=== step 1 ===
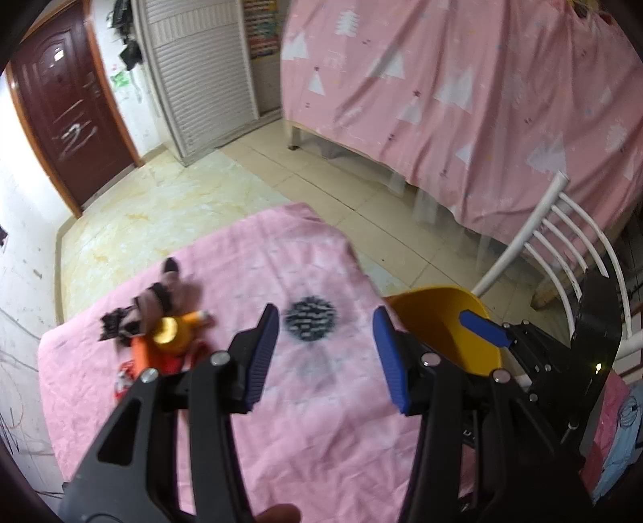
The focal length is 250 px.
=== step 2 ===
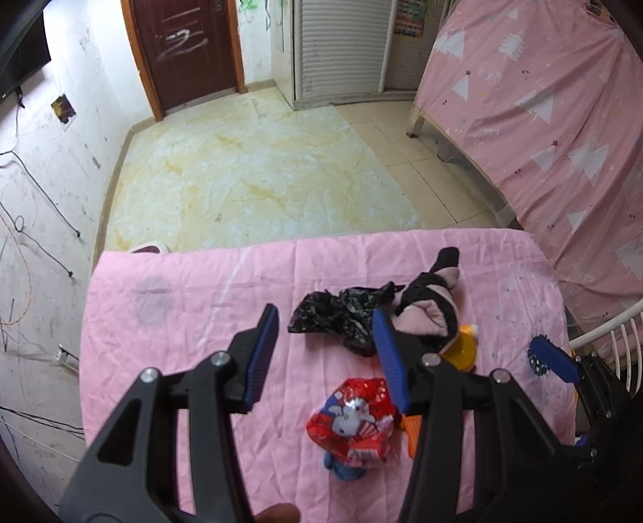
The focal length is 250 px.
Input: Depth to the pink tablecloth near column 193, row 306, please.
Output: Roughly 19.4 cm.
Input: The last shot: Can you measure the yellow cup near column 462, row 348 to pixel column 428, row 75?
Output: Roughly 160.2 cm.
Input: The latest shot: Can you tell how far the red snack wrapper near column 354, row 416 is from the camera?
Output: Roughly 13.6 cm.
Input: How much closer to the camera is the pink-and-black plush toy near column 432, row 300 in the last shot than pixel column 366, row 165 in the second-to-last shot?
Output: 137.5 cm.
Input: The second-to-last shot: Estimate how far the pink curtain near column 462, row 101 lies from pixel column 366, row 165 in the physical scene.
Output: Roughly 81.2 cm.
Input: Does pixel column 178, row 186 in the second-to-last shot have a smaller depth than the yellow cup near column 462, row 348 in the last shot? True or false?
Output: False.
